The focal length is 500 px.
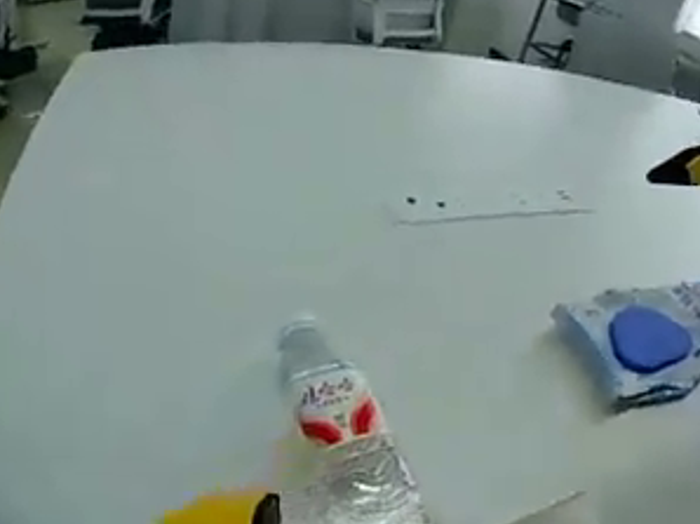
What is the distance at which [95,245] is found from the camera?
435mm

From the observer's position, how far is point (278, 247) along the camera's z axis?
0.47 m

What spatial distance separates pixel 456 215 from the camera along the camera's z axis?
54.9 centimetres

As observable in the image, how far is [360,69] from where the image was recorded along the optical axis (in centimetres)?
87.5

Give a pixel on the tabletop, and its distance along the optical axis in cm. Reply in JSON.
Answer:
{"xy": [203, 215], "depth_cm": 48.9}

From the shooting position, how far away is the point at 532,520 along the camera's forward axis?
0.22 meters

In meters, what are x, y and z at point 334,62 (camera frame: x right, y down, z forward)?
(-0.046, -0.373, 0.889)

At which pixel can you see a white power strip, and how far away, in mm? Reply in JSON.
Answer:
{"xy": [489, 205], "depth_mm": 575}

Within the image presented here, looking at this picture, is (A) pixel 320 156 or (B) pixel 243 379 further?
(A) pixel 320 156

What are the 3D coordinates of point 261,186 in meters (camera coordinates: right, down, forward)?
(-0.100, -0.081, 0.538)

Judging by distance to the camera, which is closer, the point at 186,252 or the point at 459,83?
the point at 186,252

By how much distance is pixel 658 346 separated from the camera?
1.326ft

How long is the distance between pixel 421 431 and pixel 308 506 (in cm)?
10.0

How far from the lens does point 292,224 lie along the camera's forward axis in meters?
0.50

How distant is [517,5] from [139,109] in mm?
3655

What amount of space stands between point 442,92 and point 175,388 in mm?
706

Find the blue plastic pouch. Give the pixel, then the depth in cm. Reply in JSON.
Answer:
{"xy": [665, 337], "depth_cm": 41.6}

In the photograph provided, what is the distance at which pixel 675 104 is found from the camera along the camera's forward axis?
1.27 m

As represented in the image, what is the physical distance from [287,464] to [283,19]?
0.99m

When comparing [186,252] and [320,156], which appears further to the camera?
[320,156]

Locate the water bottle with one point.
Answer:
(353, 461)
